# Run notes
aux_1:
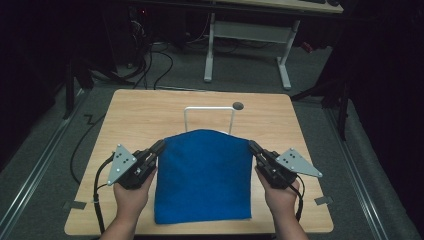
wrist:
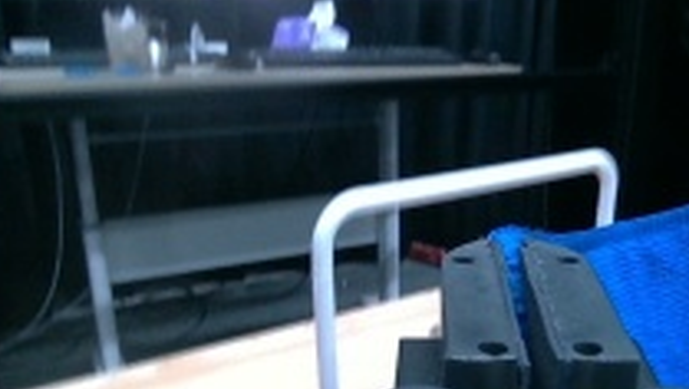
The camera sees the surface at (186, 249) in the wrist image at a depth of 1.79 m.
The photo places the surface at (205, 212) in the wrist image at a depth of 1.80 m.
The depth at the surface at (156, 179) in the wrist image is 2.04 m.
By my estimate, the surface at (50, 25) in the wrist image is 1.73 m from the camera.
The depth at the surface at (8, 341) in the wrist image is 1.91 m.
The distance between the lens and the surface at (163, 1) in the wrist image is 1.66 m.
